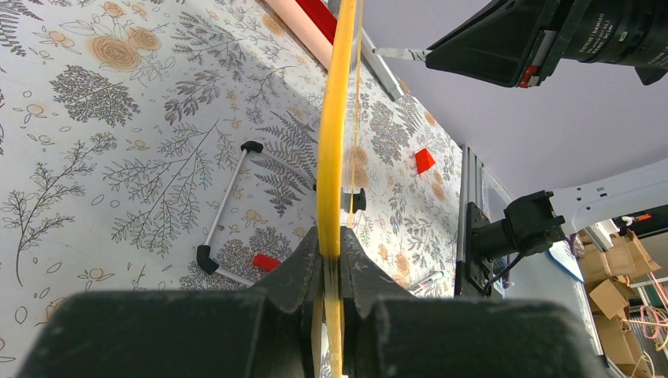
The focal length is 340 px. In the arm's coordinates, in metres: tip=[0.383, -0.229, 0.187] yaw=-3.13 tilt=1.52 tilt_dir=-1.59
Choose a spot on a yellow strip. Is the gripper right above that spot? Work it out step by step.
Yellow strip: at (335, 142)
Going straight down, the gripper lands at: (191, 322)
Error right in the picture ~ -0.038 m, ignoring height (the point only appears right of the landing spot because of the viewpoint)
Error up in the picture ~ -0.008 m, ignoring height (the point only appears above the landing spot because of the viewpoint)
Picture right, in the arm's axes = (cos(yaw), sin(yaw)) = (cos(-3.13), sin(-3.13)) = (-1.000, -0.012)
Picture up, in the arm's axes = (-sin(yaw), cos(yaw)) = (0.012, -1.000)
Move = error right * picture right + error up * picture up = -0.038 * (-1.000, -0.012) + (-0.008) * (0.012, -1.000) = (0.038, 0.008) m
Goal = tip + move = (0.383, -0.229) + (0.038, 0.008) = (0.421, -0.221) m
Distance to move = sqrt(0.038**2 + 0.008**2) = 0.039 m
Lined up (within 0.02 m)? 0.039 >= 0.02, so no
